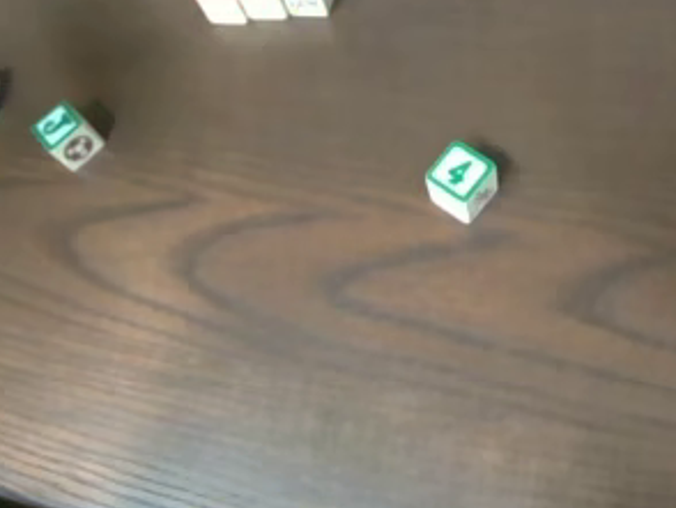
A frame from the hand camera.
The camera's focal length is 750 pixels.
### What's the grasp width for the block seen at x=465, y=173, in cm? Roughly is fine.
Just about 4 centimeters.

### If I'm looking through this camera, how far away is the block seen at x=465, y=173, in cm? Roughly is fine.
Close to 41 centimeters.

